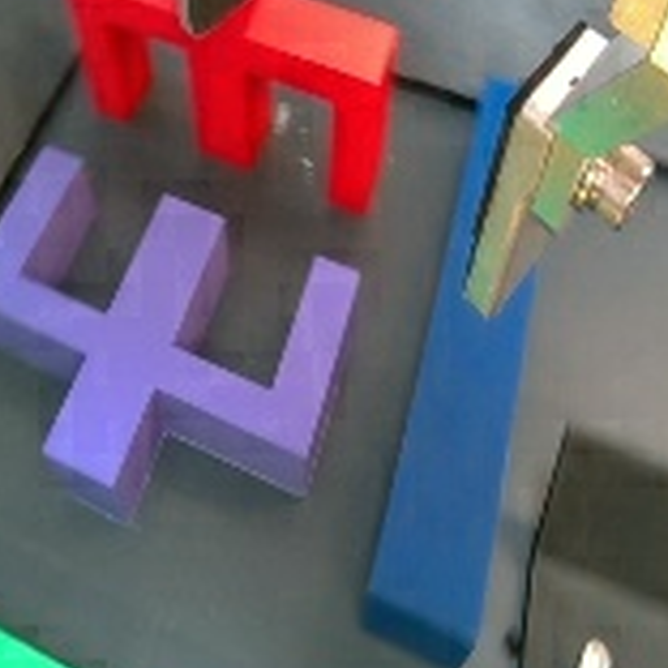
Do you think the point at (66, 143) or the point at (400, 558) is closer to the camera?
The point at (400, 558) sits closer.

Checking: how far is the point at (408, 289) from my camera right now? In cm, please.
32.0 centimetres from the camera.

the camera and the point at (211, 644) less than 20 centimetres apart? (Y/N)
N

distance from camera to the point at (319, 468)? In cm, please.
28.3 centimetres from the camera.

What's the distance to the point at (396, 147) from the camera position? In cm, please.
Maybe 35.5 centimetres.

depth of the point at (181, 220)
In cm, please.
29.1 centimetres or so.

